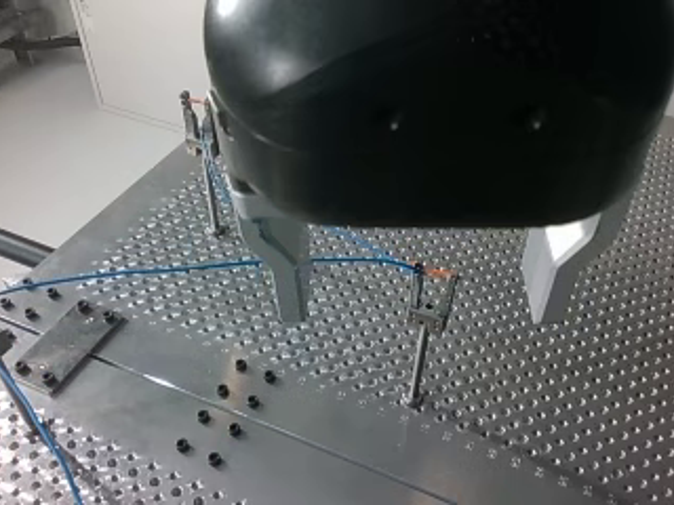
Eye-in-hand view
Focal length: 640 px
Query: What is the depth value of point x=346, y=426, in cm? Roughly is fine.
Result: 55cm.
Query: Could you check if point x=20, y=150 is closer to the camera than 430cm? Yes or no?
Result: Yes.
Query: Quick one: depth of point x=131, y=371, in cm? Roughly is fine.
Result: 59cm.
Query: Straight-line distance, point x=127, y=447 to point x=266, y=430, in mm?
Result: 112mm.
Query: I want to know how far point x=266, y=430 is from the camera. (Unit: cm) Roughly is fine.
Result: 55cm.
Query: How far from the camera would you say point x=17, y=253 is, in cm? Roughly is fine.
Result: 75cm.
